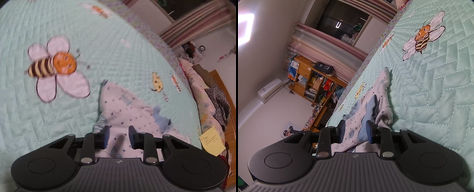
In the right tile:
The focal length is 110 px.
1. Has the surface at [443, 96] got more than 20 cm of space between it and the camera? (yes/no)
no
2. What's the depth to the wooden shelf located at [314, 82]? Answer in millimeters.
Maybe 2537 mm.
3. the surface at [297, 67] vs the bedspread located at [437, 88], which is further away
Probably the surface at [297, 67].
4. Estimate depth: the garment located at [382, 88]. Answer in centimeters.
I'd say 19.3 cm.
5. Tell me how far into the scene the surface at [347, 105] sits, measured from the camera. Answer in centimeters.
It's about 61.5 cm away.
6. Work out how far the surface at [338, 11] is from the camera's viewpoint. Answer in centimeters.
Looks like 244.5 cm.
